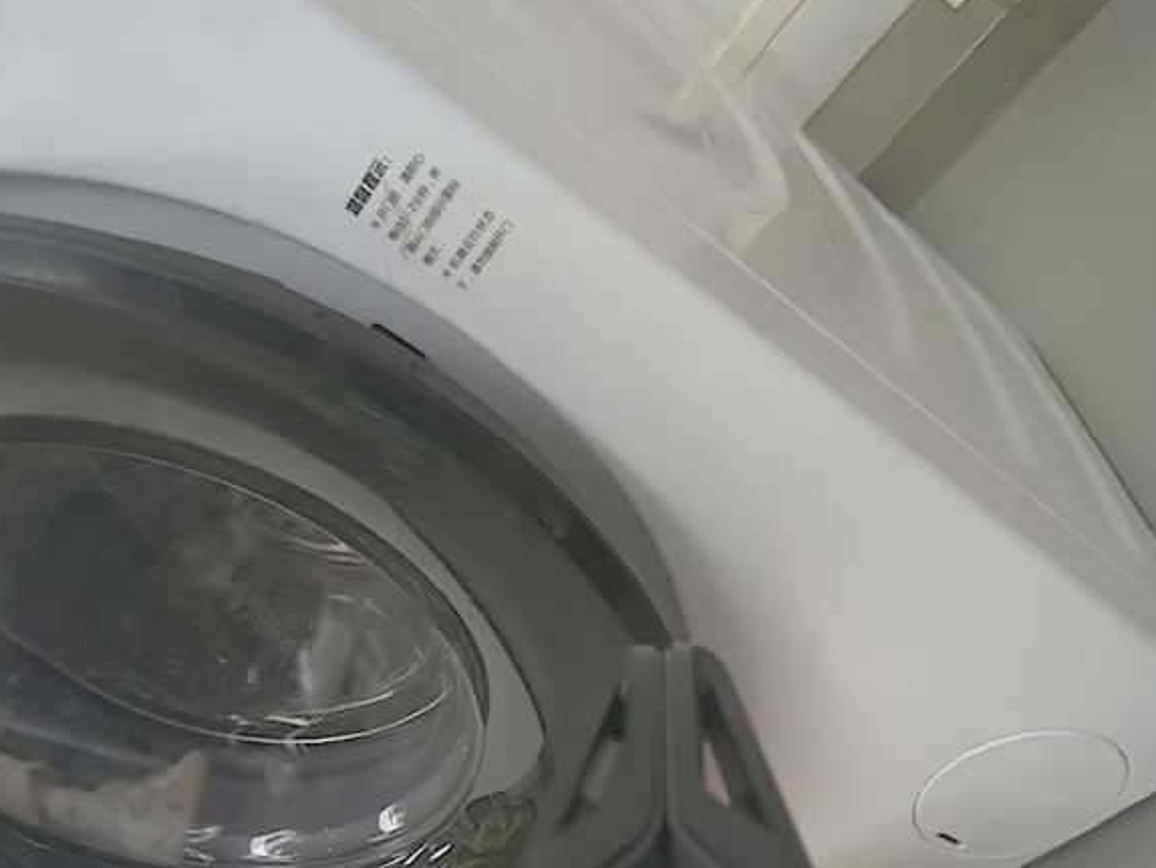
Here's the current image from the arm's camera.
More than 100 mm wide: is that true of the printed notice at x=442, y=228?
Nope.

